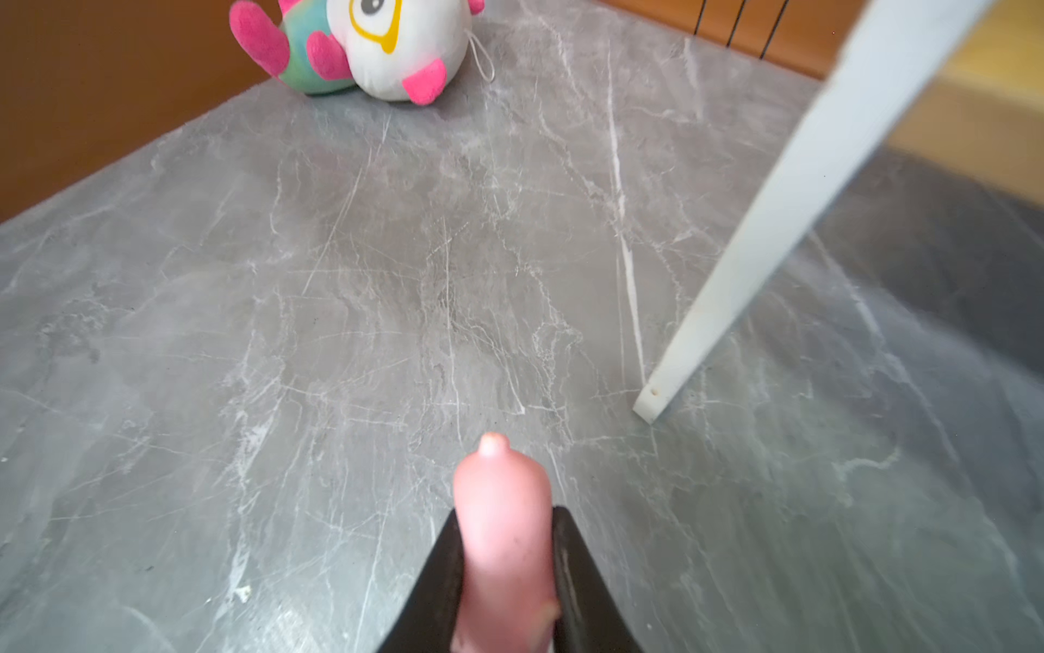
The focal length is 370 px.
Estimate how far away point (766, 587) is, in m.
0.154
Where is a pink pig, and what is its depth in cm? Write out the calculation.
Position in the image: (509, 610)
Edge pixels: (462, 542), (551, 543)
Size in pixels = sqrt((551 - 462)**2 + (543 - 542)**2) = 89 px
Actual size ~ 1.9 cm
Depth = focal length * actual size / size in pixels = 370 * 1.9 / 89 = 7.9 cm
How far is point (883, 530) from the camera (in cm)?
16.0
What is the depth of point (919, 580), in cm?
15.1
